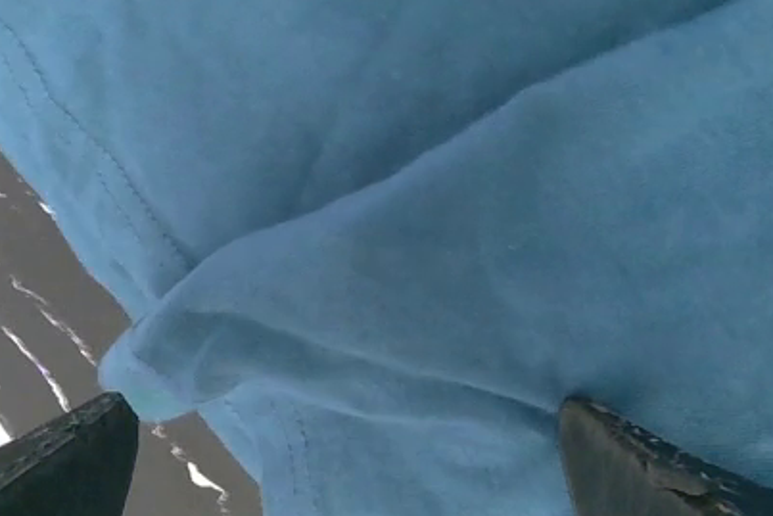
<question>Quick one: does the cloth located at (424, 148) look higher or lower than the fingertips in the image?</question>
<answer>higher</answer>
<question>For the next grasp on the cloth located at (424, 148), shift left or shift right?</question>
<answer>right</answer>
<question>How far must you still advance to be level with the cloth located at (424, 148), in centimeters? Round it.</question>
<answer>3</answer>
